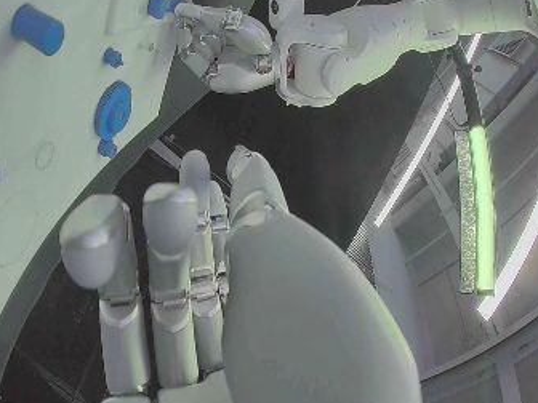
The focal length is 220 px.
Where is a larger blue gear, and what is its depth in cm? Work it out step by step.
Location: (112, 114)
Endpoints: (112, 83), (112, 138)
Span in the image = 138 - 83 = 55 px
True span: about 5.5 cm
Depth = focal length * true span / span in the image = 220 * 5.5 / 55 = 22.0 cm
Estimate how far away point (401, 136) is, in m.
1.191
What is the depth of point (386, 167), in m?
1.260
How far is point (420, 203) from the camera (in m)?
2.724
